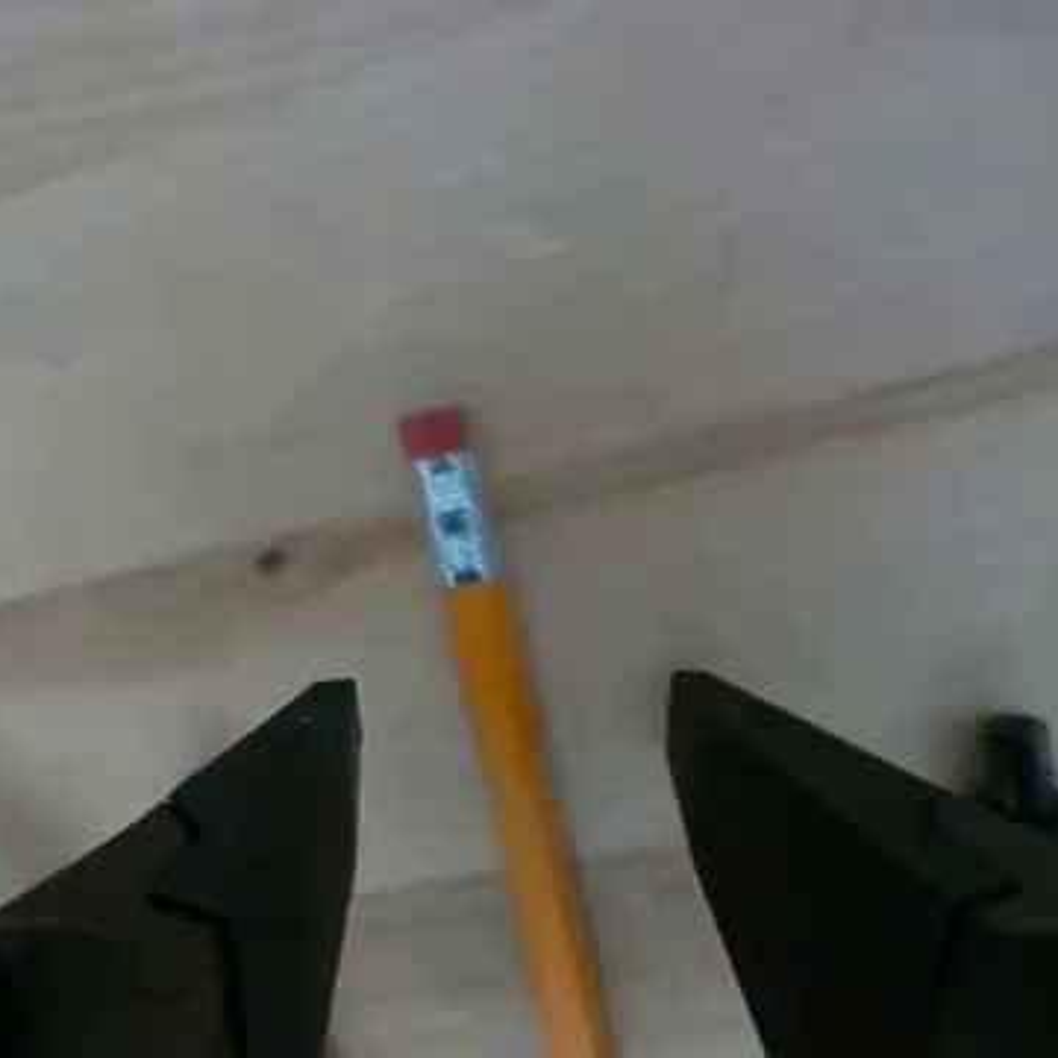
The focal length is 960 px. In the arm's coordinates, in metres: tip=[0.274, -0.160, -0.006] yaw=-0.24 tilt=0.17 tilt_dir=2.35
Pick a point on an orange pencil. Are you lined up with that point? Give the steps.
Orange pencil: at (486, 633)
Where the gripper would land: (507, 705)
Offset right in the image: about -0.002 m
Offset up in the image: about 0.010 m
Image right, in the arm's axes = (cos(yaw), sin(yaw)) = (cos(-0.24), sin(-0.24)) = (0.971, -0.238)
Image up, in the arm's axes = (-sin(yaw), cos(yaw)) = (0.238, 0.971)
Move = offset right * image right + offset up * image up = -0.002 * (0.971, -0.238) + 0.010 * (0.238, 0.971) = (0.000, 0.010) m
Goal = tip + move = (0.274, -0.160) + (0.000, 0.010) = (0.274, -0.150) m
Length of the move = sqrt(0.000^2 + 0.010^2) = 0.010 m
Lined up (within 0.02 m)? 0.010 < 0.02, so yes
